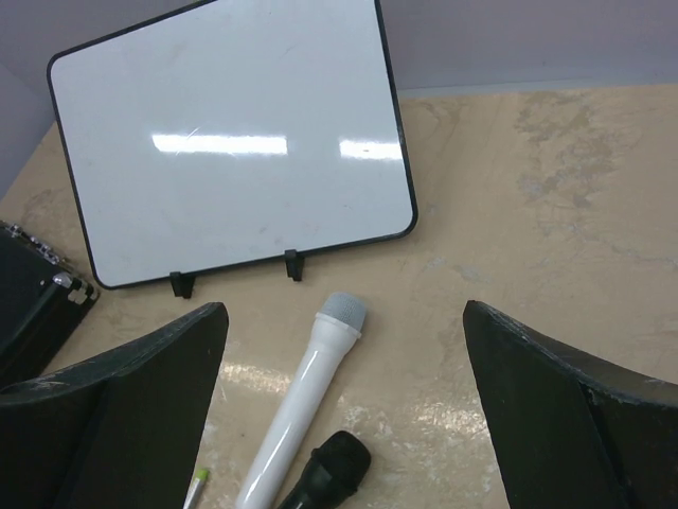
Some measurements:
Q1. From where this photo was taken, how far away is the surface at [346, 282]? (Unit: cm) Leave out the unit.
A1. 46.5

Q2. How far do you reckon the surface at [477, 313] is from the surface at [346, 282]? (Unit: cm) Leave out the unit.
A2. 32.8

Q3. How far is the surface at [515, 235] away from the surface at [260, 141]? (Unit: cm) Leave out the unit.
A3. 29.4

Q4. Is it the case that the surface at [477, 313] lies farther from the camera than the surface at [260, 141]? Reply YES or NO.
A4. NO

